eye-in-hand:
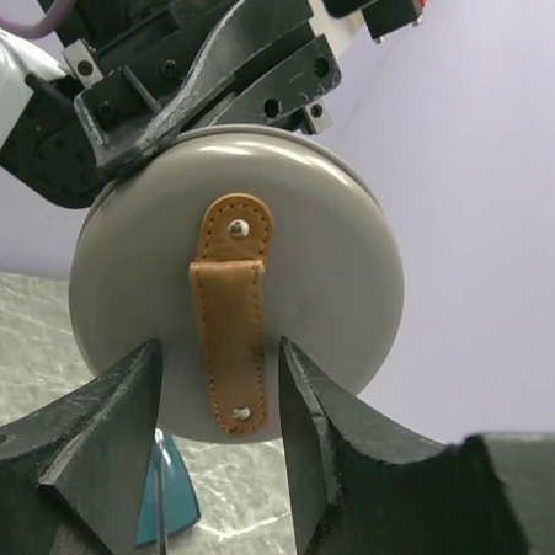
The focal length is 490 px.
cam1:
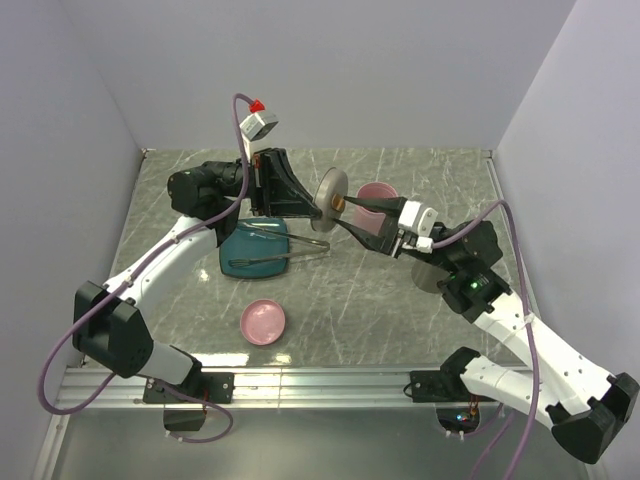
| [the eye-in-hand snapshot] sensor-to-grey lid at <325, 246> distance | 0.13 m |
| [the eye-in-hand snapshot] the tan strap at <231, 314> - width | 0.02 m |
